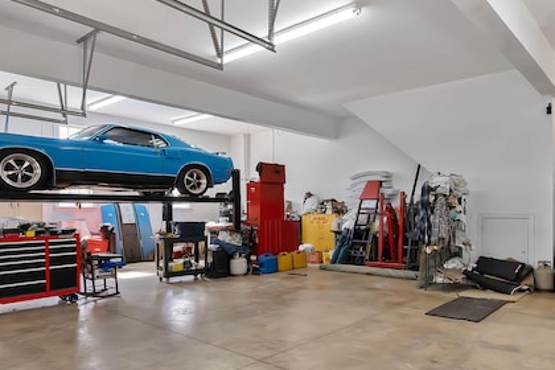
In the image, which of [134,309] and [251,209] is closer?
[134,309]

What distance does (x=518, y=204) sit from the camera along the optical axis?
20.3 feet

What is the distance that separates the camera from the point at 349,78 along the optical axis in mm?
7065

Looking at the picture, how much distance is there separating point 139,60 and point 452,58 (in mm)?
4843

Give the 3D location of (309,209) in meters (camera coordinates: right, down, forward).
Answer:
(0.90, 0.66, 10.47)

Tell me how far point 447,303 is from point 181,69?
5.48 m

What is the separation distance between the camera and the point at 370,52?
587cm

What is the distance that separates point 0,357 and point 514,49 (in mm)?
5735

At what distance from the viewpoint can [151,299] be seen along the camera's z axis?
18.3 ft

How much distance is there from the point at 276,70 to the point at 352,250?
12.0 ft

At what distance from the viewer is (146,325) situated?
167 inches

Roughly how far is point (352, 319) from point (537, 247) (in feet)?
12.7

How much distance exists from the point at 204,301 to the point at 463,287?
3698 mm

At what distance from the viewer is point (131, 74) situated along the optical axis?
6769 mm

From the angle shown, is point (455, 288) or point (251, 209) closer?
point (455, 288)

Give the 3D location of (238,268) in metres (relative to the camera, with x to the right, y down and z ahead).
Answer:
(-0.68, 1.55, 7.42)

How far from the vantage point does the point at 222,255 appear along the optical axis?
291 inches

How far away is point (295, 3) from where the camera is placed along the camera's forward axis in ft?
15.0

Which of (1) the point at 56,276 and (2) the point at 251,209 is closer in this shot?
(1) the point at 56,276

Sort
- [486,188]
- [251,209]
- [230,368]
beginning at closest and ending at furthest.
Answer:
1. [230,368]
2. [486,188]
3. [251,209]

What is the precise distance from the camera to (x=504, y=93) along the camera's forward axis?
6260 mm

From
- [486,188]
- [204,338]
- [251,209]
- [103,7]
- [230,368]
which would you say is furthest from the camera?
[251,209]

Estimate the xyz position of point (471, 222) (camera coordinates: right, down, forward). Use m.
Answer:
(3.55, 0.69, 6.86)
